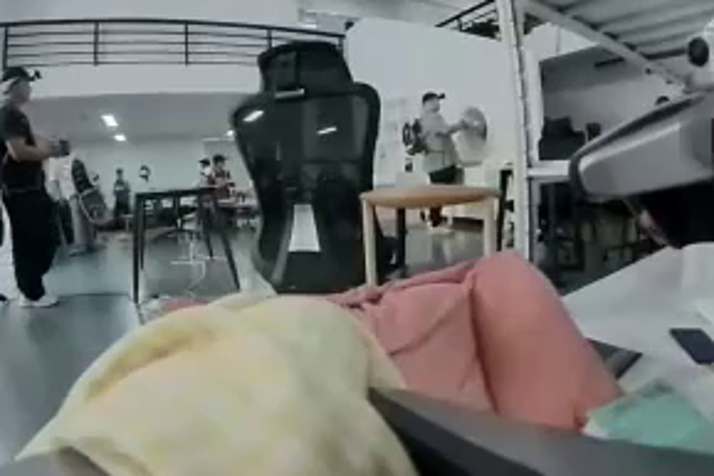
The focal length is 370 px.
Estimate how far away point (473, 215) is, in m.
4.891
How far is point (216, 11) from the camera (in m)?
5.933
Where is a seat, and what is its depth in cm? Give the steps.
Pixel: (307, 136)
Edge pixels: (248, 167), (371, 167)
Size in pixels = 371 - 248 = 123 px
Physical size ≈ 42.5 cm
Distance from the camera = focal length × physical size / size in pixels = 370 × 42.5 / 123 = 127.8 cm
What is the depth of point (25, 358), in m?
1.429
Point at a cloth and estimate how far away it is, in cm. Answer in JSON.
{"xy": [483, 334], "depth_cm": 60.1}
